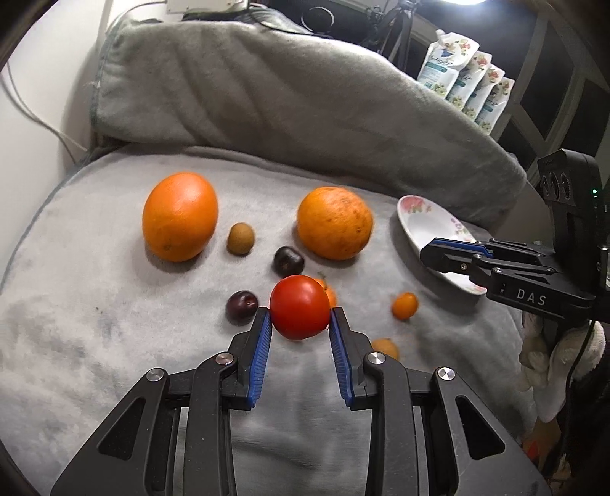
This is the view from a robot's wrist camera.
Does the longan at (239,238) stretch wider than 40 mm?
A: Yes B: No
B
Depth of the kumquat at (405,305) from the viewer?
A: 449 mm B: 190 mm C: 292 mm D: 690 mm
B
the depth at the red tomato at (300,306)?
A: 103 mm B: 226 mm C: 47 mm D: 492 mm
A
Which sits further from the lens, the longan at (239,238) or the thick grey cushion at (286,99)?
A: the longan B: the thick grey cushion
B
